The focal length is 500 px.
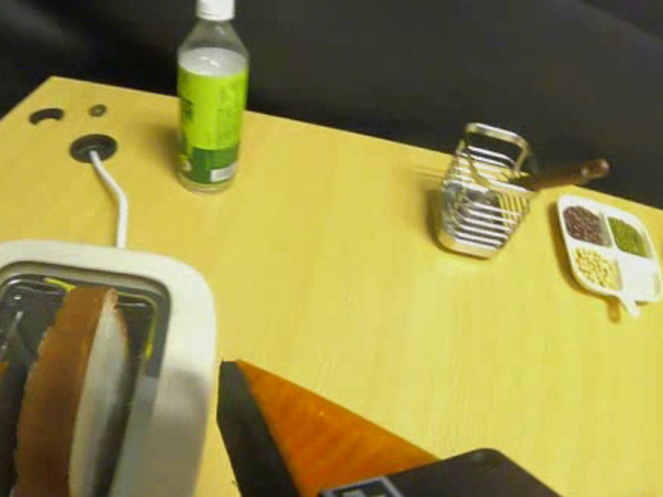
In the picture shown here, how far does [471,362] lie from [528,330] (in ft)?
0.261

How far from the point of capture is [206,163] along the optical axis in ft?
1.498

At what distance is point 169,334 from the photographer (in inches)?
7.12

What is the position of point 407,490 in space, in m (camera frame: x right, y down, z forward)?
(0.020, 0.053, 0.087)

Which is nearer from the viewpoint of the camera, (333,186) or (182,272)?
(182,272)

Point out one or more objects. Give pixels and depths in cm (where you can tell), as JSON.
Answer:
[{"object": "green-labelled bottle", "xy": [214, 92], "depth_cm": 40.1}, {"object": "wire basket", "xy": [482, 194]}, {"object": "wooden table", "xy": [363, 340], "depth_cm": 40.9}, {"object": "white toaster", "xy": [188, 400], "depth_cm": 16.5}, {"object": "divided white dish", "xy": [610, 247]}]

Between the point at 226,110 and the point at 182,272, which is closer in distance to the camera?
the point at 182,272

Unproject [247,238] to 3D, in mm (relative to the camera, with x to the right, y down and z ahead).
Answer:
(-77, -10, 456)

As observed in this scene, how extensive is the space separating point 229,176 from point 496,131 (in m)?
0.283

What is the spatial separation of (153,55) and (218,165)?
24.5 cm

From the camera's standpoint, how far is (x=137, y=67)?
1.914ft

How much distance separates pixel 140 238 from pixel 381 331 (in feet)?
0.759

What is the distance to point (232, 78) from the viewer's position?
1.309ft

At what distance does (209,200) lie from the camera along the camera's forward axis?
1.571 ft

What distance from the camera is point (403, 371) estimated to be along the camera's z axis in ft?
1.305

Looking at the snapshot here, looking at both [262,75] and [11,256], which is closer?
[11,256]

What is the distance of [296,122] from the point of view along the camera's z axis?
608 mm

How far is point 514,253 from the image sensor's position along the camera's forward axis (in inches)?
20.51
